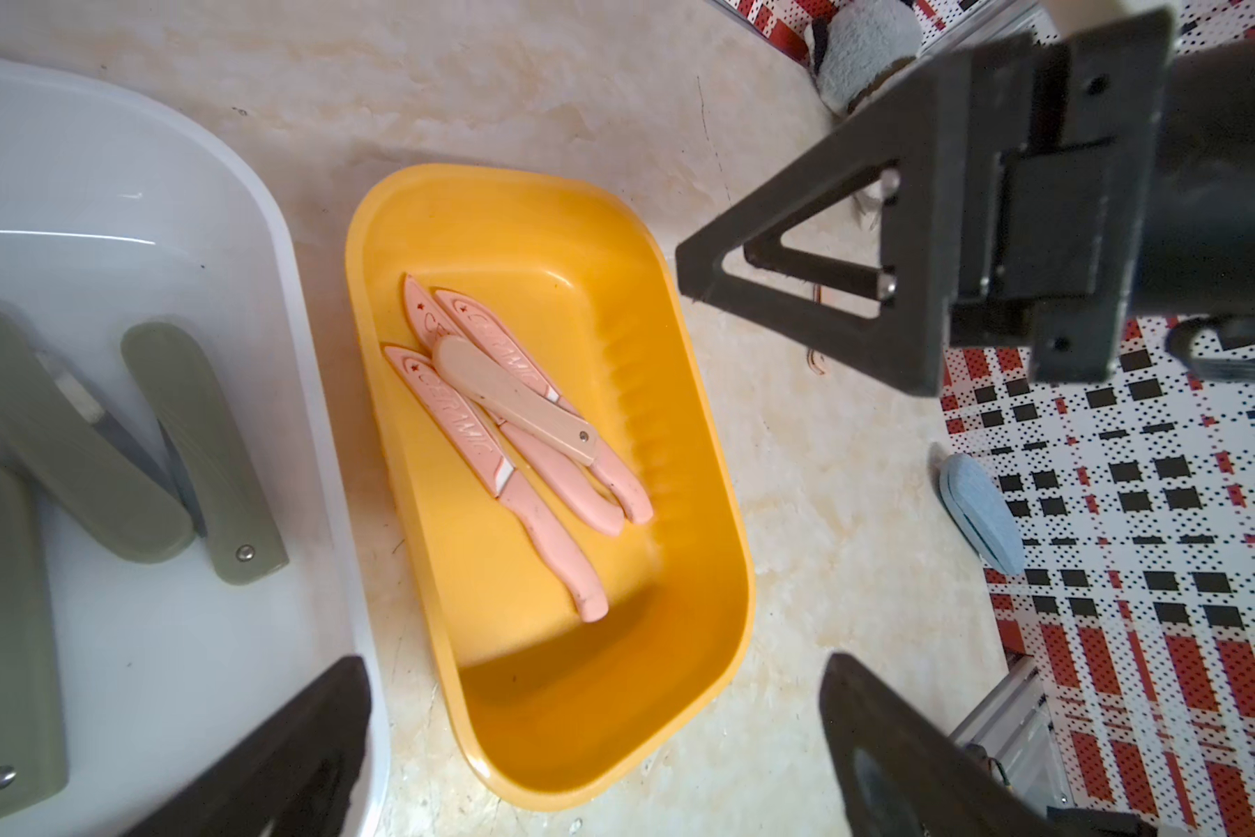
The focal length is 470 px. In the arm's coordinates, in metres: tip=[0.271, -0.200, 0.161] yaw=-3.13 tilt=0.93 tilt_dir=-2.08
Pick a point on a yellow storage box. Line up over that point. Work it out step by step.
Yellow storage box: at (569, 689)
Going straight down, the gripper lands at: (454, 634)
Gap right in the image ≈ 0.081 m
Gap up in the image ≈ -0.034 m
Image right, in the arm's axes = (cos(yaw), sin(yaw)) = (cos(-3.13), sin(-3.13)) = (-1.000, -0.012)
Image up, in the arm's axes = (-sin(yaw), cos(yaw)) = (0.012, -1.000)
Move = gap right × image right + gap up × image up = 0.081 × (-1.000, -0.012) + (-0.034) × (0.012, -1.000) = (-0.081, 0.033) m
Target = tip + move = (0.271, -0.200) + (-0.081, 0.033) = (0.190, -0.167) m
Distance to move = √((-0.081)² + 0.033²) = 0.087 m
Lined up before moving (within 0.02 m)? 0.087 ≥ 0.02, so no
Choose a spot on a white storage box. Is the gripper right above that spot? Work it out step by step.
White storage box: at (132, 180)
Going straight down, the gripper lands at: (454, 634)
Gap right in the image ≈ -0.116 m
Gap up in the image ≈ 0.141 m
Image right, in the arm's axes = (cos(yaw), sin(yaw)) = (cos(-3.13), sin(-3.13)) = (-1.000, -0.012)
Image up, in the arm's axes = (-sin(yaw), cos(yaw)) = (0.012, -1.000)
Move = gap right × image right + gap up × image up = -0.116 × (-1.000, -0.012) + 0.141 × (0.012, -1.000) = (0.118, -0.140) m
Target = tip + move = (0.271, -0.200) + (0.118, -0.140) = (0.389, -0.340) m
Distance to move = √(0.118² + (-0.140)²) = 0.183 m
Lined up (within 0.02 m)? 0.183 ≥ 0.02, so no
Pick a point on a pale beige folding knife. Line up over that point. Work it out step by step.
Pale beige folding knife: at (518, 402)
Going straight down, the gripper lands at: (454, 634)
Gap right in the image ≈ 0.041 m
Gap up in the image ≈ 0.101 m
Image right, in the arm's axes = (cos(yaw), sin(yaw)) = (cos(-3.13), sin(-3.13)) = (-1.000, -0.012)
Image up, in the arm's axes = (-sin(yaw), cos(yaw)) = (0.012, -1.000)
Move = gap right × image right + gap up × image up = 0.041 × (-1.000, -0.012) + 0.101 × (0.012, -1.000) = (-0.040, -0.101) m
Target = tip + move = (0.271, -0.200) + (-0.040, -0.101) = (0.231, -0.301) m
Distance to move = √((-0.040)² + (-0.101)²) = 0.109 m
Lined up before moving (within 0.02 m)? 0.109 ≥ 0.02, so no
